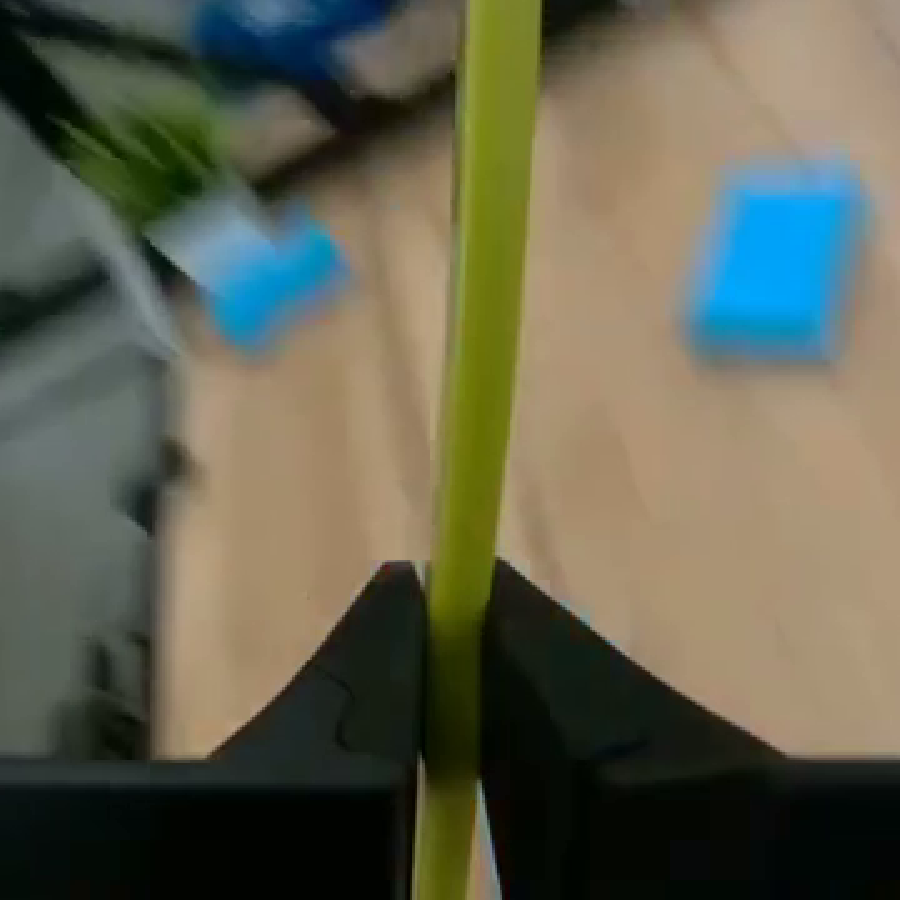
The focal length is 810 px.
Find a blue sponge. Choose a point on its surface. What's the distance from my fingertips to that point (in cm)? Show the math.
Where the fingertips would meet: at (430, 593), depth ≈ 10.9 cm
Blue sponge: at (791, 216), depth ≈ 38.7 cm
Forward = object depth − fingertip depth = 38.7 − 10.9 = 27.8 cm
Right of the fingertips ≈ 20.2 cm
Down from the fingertips ≈ -13.5 cm
Total distance = √(forward² + right² + down²) = √(27.8² + 20.2² + (-13.5)²) = 36.9 cm
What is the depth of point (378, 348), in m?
0.510
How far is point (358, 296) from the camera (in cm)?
54.9
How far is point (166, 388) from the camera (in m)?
0.607
